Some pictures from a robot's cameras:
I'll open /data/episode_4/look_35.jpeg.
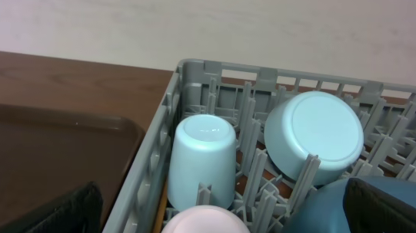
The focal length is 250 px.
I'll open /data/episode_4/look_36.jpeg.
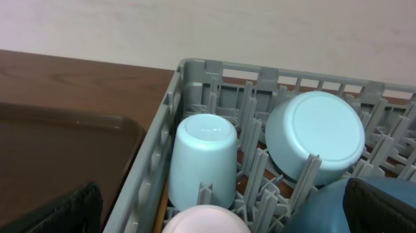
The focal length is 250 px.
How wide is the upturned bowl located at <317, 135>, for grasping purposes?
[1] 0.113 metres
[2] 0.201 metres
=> 1
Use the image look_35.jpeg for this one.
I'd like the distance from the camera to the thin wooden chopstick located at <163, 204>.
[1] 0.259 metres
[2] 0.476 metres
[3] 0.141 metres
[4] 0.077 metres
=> 1
